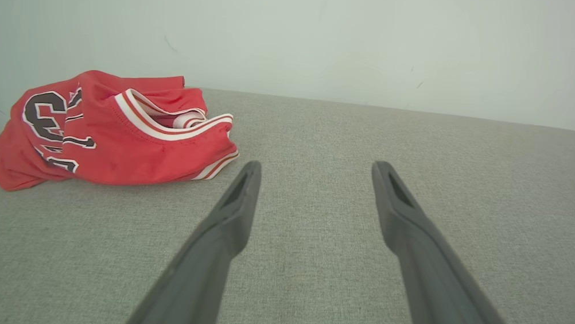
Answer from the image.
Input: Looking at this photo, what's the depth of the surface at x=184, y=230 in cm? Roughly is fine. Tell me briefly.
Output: Depth: 25 cm.
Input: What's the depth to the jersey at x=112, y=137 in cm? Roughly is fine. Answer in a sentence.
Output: I'd say 26 cm.
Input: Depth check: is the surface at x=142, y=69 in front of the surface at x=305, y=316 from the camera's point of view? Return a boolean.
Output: false
